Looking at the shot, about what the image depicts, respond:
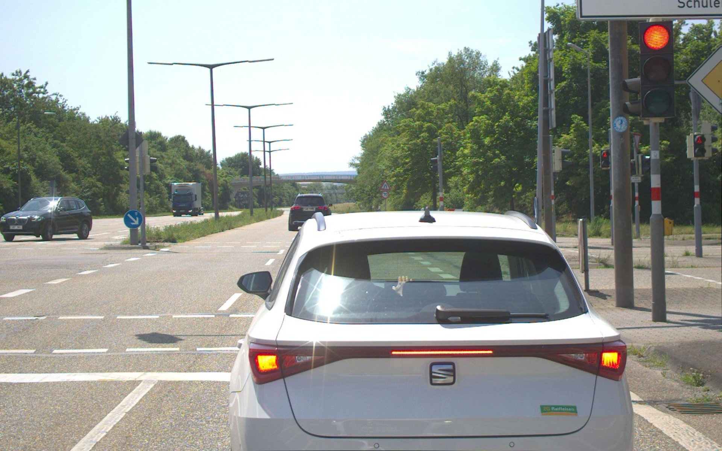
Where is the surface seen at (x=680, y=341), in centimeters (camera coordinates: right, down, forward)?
(330, 123, 1321)

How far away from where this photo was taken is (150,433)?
8.40 meters

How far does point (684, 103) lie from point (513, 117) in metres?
50.1

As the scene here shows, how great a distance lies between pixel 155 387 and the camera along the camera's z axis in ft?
34.0

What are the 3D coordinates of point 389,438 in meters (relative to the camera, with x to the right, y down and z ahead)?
(0.11, 0.79, 4.71)

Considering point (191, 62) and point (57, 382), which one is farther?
point (191, 62)

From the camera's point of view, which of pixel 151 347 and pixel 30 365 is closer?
pixel 30 365

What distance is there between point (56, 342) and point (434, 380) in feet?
31.1

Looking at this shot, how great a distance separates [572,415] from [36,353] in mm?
8825

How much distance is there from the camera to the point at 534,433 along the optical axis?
4.74 metres

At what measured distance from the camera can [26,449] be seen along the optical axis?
307 inches

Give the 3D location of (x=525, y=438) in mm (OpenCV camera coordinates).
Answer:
(612, 789, 4712)

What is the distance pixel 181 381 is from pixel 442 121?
63.1 meters

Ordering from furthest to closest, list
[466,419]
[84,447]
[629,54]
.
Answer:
1. [629,54]
2. [84,447]
3. [466,419]

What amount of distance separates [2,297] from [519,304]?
1565 cm

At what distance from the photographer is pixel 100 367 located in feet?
37.9

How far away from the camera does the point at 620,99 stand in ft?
195

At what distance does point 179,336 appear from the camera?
14.2 m

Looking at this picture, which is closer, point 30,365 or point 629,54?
point 30,365

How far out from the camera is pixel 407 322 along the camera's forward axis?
4.82 meters

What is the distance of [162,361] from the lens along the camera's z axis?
39.4ft

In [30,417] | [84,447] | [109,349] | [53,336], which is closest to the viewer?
[84,447]

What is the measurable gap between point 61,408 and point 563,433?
5259mm
